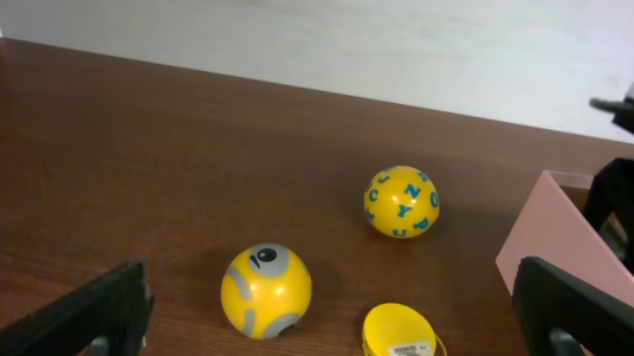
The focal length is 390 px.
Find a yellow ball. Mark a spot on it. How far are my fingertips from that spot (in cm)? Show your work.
Where the fingertips would meet: pixel (332, 280), depth ~ 9.5 cm
Yellow ball: pixel (267, 278), depth ~ 22.7 cm
Ahead = object depth - fingertip depth = 22.7 - 9.5 = 13.2 cm
Right of the fingertips ~ -4.0 cm
Down from the fingertips ~ 4.6 cm
Total distance = sqrt(ahead**2 + right**2 + down**2) = sqrt(13.2**2 + (-4.0)**2 + 4.6**2) = 14.5 cm
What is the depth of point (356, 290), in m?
0.298
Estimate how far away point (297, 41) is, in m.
0.586
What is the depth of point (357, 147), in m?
0.486
